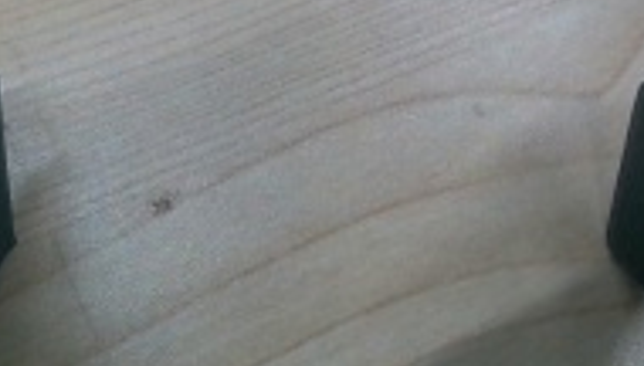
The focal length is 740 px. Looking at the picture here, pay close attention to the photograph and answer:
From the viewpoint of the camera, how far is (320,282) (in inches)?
4.12

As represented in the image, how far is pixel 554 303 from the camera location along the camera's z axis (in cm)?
10.7

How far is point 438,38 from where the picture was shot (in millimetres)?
119

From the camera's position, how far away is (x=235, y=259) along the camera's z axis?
4.11 inches

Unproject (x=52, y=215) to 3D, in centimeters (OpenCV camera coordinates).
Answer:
(-3.9, 0.5, 10.3)

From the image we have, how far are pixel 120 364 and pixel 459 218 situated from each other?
51mm

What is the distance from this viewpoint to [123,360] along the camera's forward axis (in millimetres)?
99

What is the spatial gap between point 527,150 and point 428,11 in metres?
0.027

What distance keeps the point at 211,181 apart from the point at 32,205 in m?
0.026

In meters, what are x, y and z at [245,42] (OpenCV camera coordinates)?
(-0.012, -0.022, 0.115)

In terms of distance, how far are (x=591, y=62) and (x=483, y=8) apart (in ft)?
0.061

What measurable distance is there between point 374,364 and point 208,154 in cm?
3.7

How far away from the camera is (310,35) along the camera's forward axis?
11.7cm

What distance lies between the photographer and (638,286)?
10.9cm

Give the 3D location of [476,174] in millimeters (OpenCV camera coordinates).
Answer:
(22, -2, 112)

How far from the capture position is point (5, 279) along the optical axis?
0.100 metres

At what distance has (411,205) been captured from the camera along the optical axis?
10.9 centimetres
